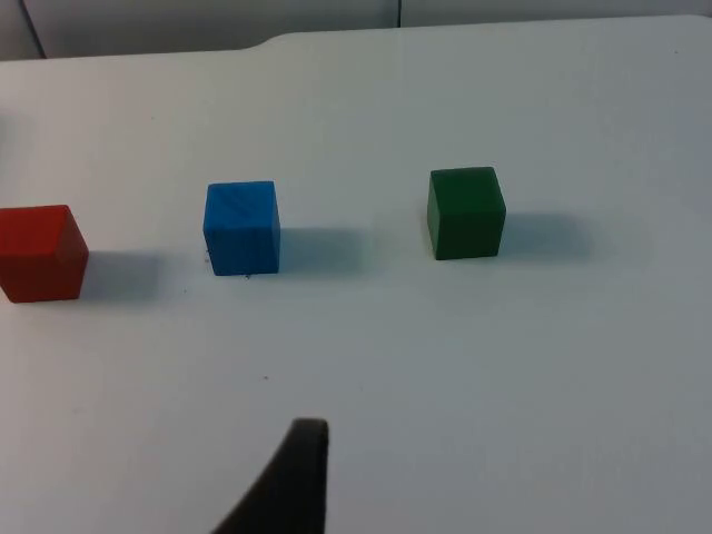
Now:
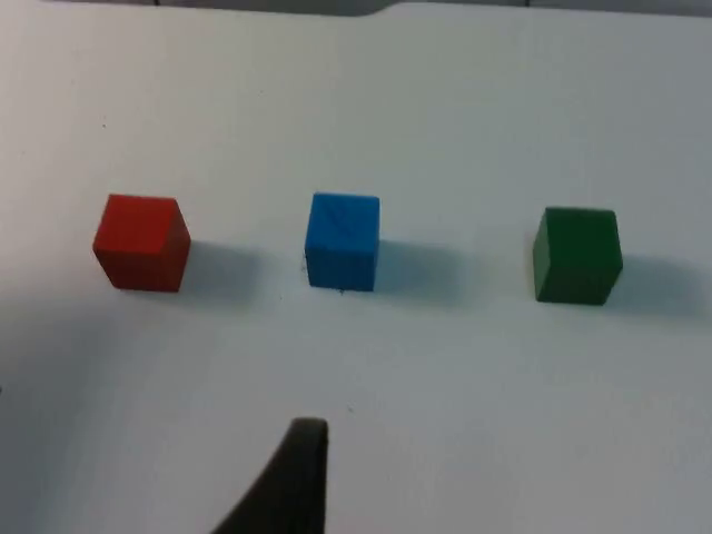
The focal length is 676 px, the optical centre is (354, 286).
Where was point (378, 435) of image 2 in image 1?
[298, 400]
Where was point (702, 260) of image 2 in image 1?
[580, 209]
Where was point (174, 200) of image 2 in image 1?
[65, 207]
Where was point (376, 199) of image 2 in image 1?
[271, 182]
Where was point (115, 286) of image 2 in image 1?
[12, 301]
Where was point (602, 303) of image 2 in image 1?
[495, 254]
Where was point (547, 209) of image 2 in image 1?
[433, 173]
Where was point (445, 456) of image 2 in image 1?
[366, 408]
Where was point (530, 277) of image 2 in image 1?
[427, 242]
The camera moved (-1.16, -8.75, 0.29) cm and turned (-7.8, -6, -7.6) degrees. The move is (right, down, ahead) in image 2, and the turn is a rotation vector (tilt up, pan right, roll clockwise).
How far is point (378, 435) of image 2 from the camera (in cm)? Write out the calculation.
Match in image 1: (298, 400)
Lens distortion: small
Without the rotation = (298, 400) rotated by (7.8, 6, 7.6) degrees = (361, 303)
Shift in y = 303 - 435 = -132 px
Pixels from centre = 303 - 286 = 17 px
Depth = (focal length × move down - pixels from centre × move ahead) / shift = (676 × (-8.75) - 17 × 0.29) / (-132) = (-5915 - 4.93) / (-132) = -5919.93 / (-132) = 44.8 cm
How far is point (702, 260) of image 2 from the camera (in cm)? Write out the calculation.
Match in image 1: (580, 209)
Lens distortion: small
Without the rotation = (580, 209) rotated by (7.8, 6, 7.6) degrees = (683, 146)
Shift in y = 146 - 260 = -114 px
Pixels from centre = 146 - 286 = -140 px
Depth = (focal length × move down - pixels from centre × move ahead) / shift = (676 × (-8.75) - (-140) × 0.29) / (-114) = (-5915 - (-40.6)) / (-114) = -5874.4 / (-114) = 51.5 cm
